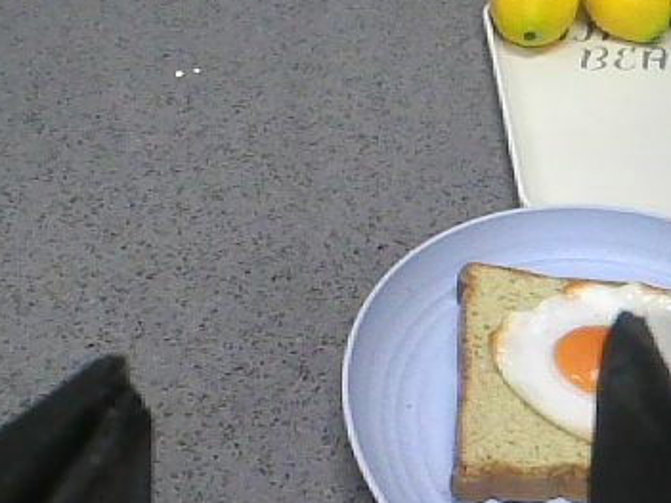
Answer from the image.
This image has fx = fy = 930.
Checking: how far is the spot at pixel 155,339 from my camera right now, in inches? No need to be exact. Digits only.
17
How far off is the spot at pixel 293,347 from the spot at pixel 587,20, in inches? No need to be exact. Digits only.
14
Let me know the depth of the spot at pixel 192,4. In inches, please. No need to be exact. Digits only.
27
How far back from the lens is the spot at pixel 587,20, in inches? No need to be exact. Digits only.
26
